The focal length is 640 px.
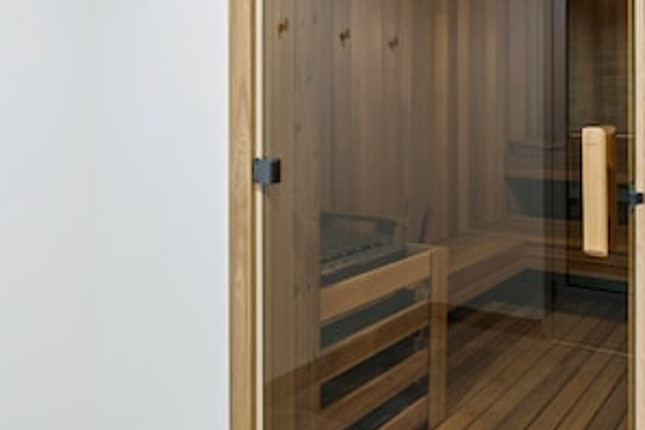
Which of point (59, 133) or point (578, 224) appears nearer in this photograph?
point (578, 224)

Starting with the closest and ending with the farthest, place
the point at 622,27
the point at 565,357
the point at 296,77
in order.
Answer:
the point at 622,27
the point at 565,357
the point at 296,77

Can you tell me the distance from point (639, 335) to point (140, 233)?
4.97ft

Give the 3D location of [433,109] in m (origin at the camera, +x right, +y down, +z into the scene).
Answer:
(0.29, -0.27, 1.62)

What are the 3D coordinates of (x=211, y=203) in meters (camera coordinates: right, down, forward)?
(-0.29, -0.04, 1.91)

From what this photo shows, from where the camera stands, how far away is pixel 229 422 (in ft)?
6.36

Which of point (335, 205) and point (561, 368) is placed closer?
point (561, 368)

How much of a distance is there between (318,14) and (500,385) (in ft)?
3.60

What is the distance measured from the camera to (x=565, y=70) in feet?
4.36

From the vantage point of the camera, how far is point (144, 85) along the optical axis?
2057 millimetres

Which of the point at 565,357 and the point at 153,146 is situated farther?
the point at 153,146

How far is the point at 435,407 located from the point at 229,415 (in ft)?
1.87

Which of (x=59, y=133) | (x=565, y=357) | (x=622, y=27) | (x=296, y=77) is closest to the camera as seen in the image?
(x=622, y=27)

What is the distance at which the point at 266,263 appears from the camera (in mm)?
1835

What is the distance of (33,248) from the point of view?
7.12 feet

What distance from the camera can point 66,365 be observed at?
7.50 feet

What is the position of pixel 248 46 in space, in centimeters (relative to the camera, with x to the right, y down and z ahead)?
(-19, -45, 173)

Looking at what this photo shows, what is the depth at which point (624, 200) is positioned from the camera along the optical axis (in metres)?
1.18

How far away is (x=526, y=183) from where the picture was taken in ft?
4.80

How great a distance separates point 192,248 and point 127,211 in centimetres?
31

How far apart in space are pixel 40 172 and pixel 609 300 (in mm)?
1690

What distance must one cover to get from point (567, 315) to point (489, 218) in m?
0.30

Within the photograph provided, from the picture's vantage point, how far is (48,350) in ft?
7.34
